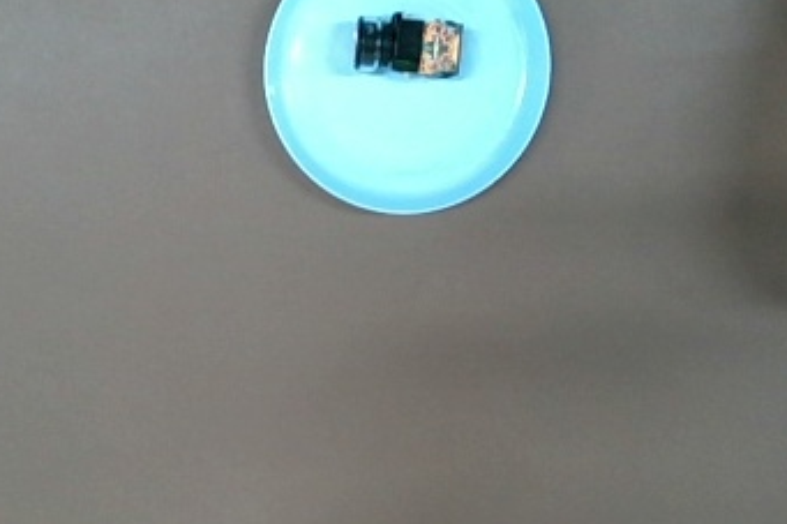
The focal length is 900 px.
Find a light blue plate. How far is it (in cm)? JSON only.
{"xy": [405, 155], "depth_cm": 60.5}
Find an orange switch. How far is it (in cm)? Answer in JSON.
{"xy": [414, 49], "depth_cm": 56.6}
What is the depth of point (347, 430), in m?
0.65
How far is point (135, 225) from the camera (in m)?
0.63
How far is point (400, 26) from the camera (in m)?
0.56
